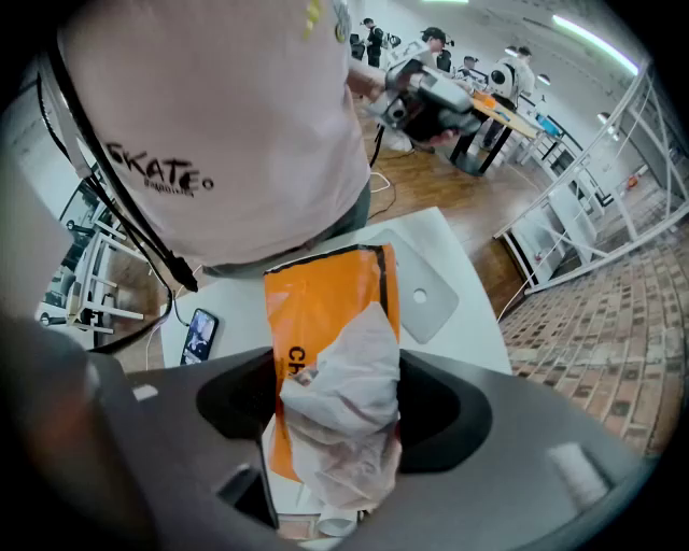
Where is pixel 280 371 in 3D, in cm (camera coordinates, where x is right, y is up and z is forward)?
(-3.1, -4.7, 6.8)

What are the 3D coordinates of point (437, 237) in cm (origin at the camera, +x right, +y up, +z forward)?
(21.6, 8.5, 34.3)

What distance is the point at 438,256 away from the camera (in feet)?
1.08

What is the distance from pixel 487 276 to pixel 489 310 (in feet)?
3.59

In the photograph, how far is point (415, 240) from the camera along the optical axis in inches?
13.47

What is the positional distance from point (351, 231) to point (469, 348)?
352 mm

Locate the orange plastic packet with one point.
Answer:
(320,297)

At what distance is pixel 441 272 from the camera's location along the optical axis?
316 mm

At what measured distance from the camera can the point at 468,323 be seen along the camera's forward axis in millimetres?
279

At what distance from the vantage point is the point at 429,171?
4.328ft

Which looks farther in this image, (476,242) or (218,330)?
(476,242)

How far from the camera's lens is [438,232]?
1.137 ft

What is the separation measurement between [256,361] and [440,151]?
2286mm

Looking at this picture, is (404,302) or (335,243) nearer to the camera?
(404,302)

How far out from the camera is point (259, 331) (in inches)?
10.76

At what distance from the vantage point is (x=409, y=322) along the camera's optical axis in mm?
288

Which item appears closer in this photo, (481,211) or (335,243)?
(335,243)

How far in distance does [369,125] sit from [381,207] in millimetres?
1349

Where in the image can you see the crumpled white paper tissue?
[348,366]
